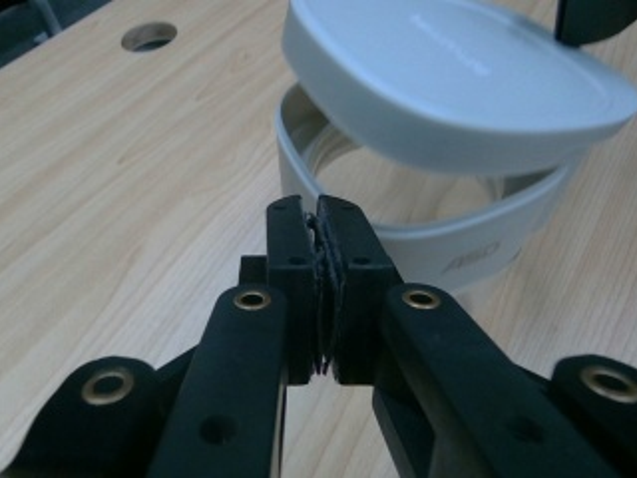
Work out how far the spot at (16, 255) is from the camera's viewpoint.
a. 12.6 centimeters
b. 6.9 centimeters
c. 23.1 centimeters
c. 23.1 centimeters
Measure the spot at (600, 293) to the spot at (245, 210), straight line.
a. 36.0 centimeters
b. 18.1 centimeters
b. 18.1 centimeters
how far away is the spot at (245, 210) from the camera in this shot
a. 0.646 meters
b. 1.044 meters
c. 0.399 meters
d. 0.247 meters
d. 0.247 meters
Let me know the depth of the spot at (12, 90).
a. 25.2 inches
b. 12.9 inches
b. 12.9 inches
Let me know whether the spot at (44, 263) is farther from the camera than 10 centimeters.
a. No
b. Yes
b. Yes
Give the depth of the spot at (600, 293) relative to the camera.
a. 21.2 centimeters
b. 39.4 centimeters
a. 21.2 centimeters
